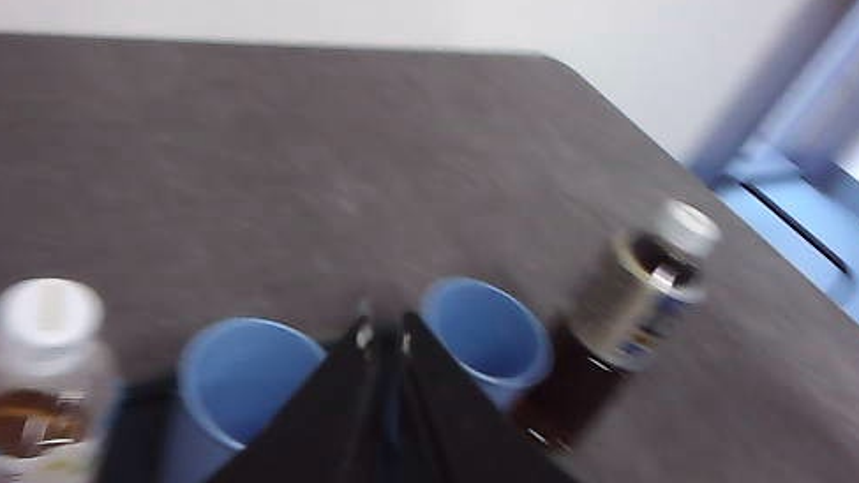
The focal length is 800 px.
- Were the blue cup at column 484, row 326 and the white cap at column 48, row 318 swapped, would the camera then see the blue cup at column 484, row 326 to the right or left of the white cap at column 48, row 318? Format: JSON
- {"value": "left"}
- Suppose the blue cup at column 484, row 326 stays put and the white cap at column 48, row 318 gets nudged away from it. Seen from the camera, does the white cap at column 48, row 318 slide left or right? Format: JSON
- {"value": "left"}
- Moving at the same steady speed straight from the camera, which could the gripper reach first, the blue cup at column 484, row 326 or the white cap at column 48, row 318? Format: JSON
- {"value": "the white cap"}
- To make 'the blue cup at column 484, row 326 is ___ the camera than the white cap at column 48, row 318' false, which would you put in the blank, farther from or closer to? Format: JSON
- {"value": "closer to"}
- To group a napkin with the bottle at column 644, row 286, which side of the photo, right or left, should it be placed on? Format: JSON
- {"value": "right"}
